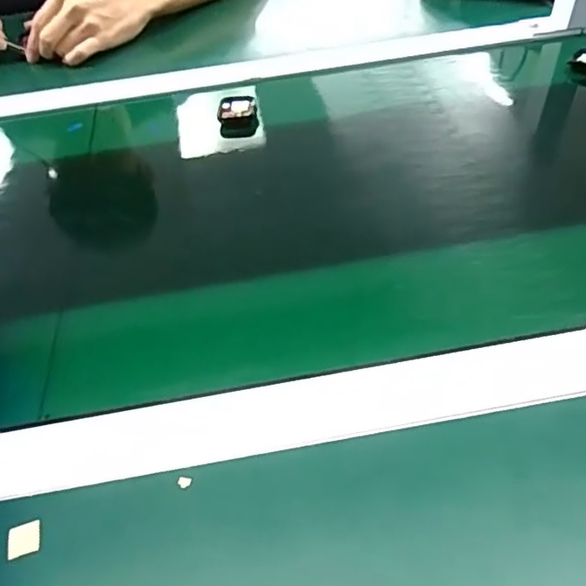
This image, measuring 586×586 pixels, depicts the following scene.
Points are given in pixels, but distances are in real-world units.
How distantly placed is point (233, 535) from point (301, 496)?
39 millimetres

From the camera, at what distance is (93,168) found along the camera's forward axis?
92.2 centimetres

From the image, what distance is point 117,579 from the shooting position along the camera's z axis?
25.9 centimetres

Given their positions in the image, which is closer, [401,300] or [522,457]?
[522,457]

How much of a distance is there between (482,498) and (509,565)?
3.2 cm

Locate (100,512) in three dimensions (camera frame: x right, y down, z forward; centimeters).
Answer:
(-10.2, 11.6, 28.2)

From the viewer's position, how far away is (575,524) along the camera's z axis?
0.851 ft

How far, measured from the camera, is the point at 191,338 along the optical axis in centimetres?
35.4

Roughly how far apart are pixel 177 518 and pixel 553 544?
185mm

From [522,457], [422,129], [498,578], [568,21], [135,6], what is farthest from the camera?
[135,6]

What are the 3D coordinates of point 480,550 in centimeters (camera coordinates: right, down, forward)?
(9.0, 12.4, 25.8)

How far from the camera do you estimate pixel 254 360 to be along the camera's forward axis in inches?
13.38

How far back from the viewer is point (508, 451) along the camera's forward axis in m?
0.289

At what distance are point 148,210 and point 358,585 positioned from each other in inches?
34.83

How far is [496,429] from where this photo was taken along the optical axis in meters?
0.297

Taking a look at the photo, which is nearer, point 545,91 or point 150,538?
point 150,538

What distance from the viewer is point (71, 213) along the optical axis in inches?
36.36

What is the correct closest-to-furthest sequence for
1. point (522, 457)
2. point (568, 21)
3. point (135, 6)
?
point (522, 457) < point (568, 21) < point (135, 6)

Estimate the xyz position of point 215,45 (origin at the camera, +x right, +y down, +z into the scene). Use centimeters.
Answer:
(-11.3, -35.9, 77.7)

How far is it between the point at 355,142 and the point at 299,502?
33.9 centimetres

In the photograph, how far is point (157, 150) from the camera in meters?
1.008

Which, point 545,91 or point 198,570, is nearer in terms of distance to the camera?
point 198,570

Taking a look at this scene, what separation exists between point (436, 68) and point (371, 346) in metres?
0.379
